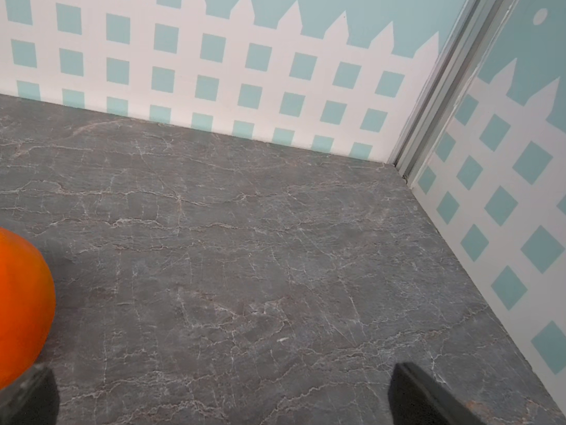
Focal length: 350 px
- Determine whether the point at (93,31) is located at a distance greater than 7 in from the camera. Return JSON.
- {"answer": true}
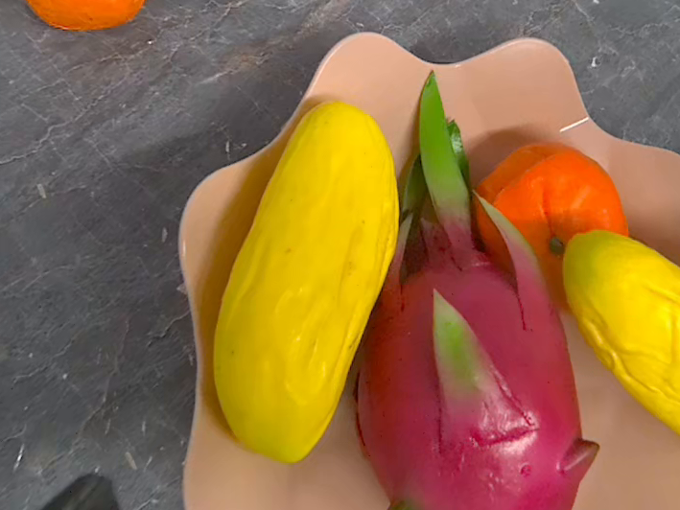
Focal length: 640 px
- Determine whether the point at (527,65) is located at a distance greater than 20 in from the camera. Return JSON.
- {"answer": false}
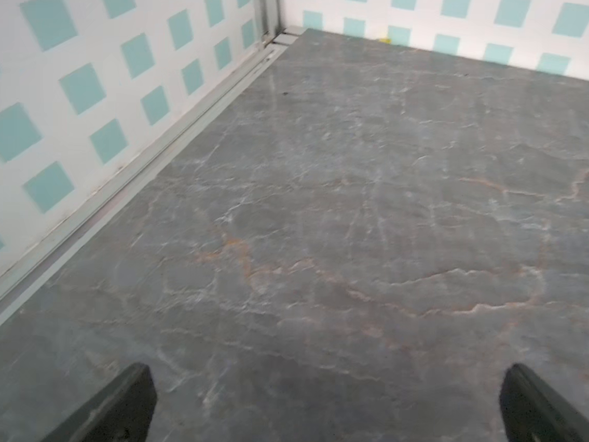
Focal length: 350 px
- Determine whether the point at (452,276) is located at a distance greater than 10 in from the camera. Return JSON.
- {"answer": false}
